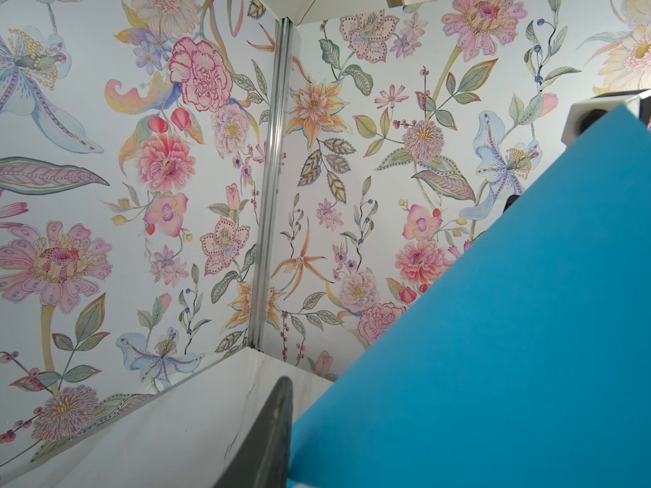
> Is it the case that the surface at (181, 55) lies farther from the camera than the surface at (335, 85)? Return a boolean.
false
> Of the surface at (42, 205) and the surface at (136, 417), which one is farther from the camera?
the surface at (136, 417)
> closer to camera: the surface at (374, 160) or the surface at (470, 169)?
the surface at (470, 169)
